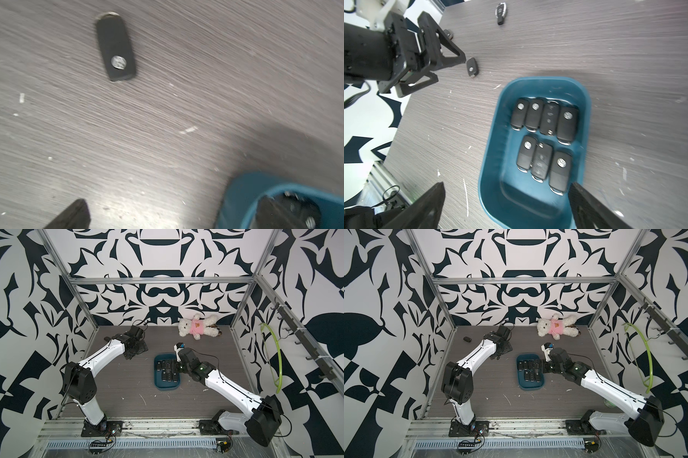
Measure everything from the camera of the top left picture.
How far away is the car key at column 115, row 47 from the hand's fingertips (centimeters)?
15.7cm.
